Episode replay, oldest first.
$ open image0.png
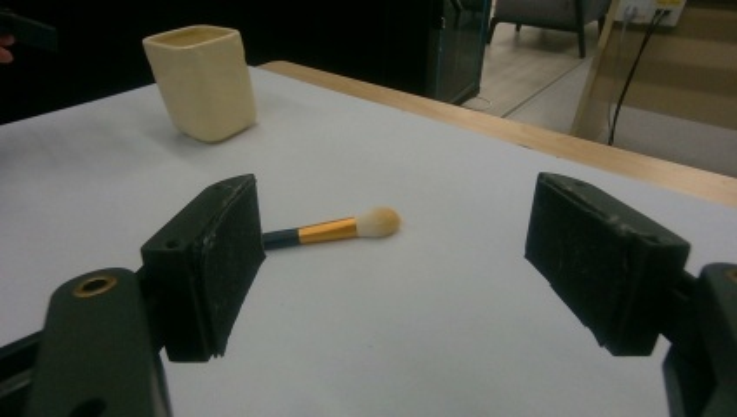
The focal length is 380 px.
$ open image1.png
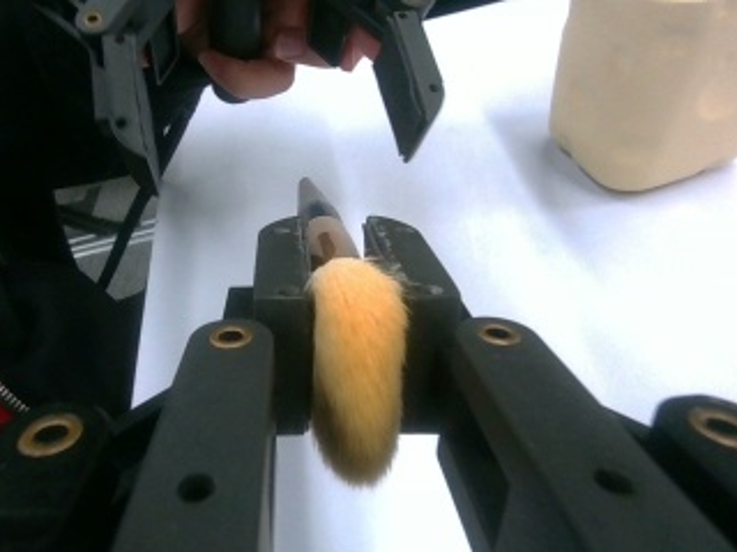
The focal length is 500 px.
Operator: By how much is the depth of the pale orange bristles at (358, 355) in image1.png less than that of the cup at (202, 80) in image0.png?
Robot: 0.322 metres
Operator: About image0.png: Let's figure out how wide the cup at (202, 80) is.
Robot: around 0.102 metres
